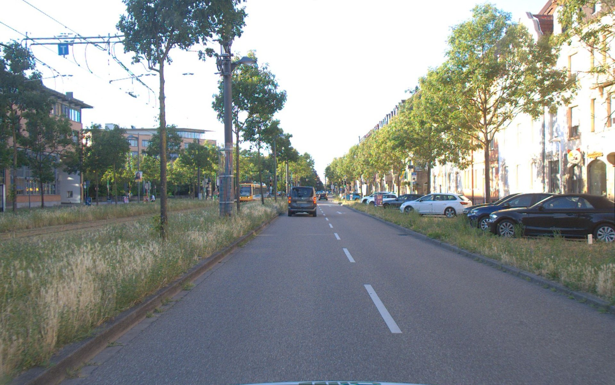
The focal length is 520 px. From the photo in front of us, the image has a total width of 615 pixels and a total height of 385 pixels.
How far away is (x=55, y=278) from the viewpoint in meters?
6.05

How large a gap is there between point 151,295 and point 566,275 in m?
6.53

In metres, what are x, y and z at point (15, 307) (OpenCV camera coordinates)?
(-2.88, 1.08, 5.00)

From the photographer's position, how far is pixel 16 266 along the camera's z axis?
6035 millimetres

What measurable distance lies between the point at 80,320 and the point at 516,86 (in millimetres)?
21911

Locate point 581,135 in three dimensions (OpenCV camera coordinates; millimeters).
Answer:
(16996, -3207, 32658)

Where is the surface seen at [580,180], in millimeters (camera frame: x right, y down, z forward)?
(18004, -547, 34776)

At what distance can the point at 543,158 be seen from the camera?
3797 centimetres

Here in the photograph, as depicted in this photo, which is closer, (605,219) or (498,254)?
(498,254)

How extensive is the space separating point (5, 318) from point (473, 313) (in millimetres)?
5260

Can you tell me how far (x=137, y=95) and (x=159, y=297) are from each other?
16.9 metres

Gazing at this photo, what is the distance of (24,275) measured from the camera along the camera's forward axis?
19.5 feet

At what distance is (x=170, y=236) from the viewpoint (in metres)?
9.61

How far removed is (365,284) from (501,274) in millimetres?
3181

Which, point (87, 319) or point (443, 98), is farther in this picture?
point (443, 98)

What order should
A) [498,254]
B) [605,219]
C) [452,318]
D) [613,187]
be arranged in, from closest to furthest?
[452,318] < [498,254] < [605,219] < [613,187]

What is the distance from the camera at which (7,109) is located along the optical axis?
81.5ft

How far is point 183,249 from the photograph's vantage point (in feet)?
30.8

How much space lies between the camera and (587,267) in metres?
8.47

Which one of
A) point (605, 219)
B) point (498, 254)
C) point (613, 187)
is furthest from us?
point (613, 187)

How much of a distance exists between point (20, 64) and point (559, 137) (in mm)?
32986

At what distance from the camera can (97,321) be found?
531cm

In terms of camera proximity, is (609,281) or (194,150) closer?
(609,281)
